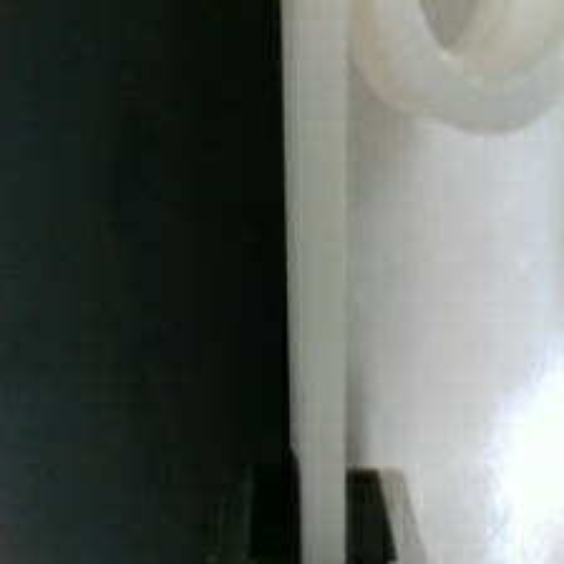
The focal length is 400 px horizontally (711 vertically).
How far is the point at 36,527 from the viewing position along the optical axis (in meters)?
0.106

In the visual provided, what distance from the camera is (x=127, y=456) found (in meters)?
0.103

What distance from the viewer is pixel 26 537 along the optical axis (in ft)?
0.349

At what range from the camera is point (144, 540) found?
10.7cm

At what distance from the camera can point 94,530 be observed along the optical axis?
0.106 m
